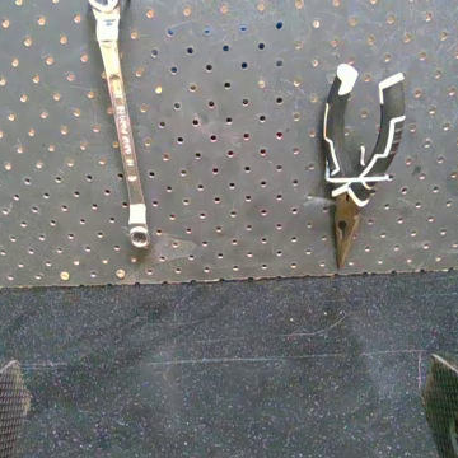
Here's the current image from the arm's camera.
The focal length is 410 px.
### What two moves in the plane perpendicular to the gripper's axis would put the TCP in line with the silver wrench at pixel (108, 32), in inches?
3.4 inches left / 2.8 inches up

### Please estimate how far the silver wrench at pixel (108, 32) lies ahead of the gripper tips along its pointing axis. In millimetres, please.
approximately 229 millimetres

